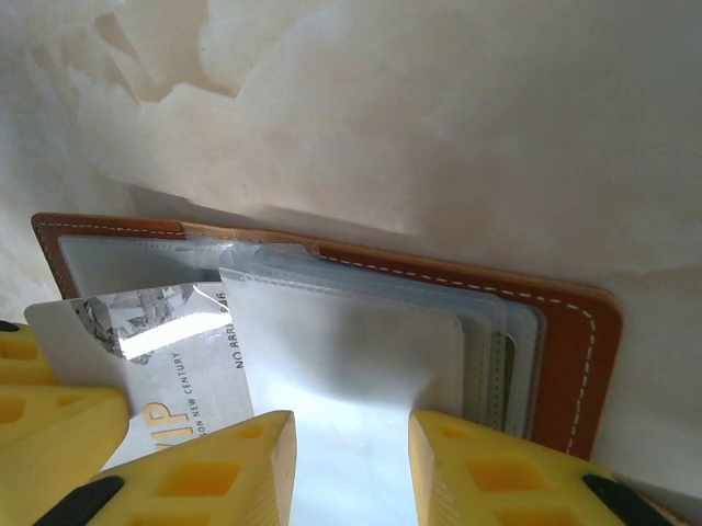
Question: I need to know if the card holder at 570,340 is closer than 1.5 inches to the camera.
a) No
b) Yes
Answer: a

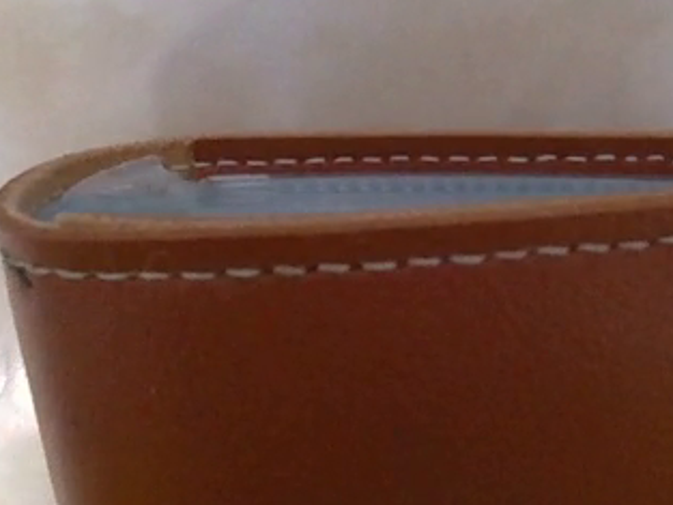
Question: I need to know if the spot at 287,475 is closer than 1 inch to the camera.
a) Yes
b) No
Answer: b

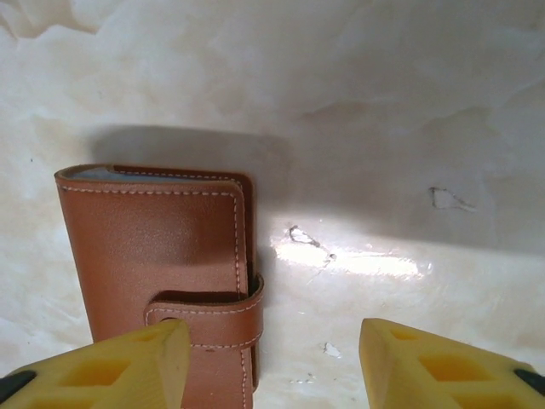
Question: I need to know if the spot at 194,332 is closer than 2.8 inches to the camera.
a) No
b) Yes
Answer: a

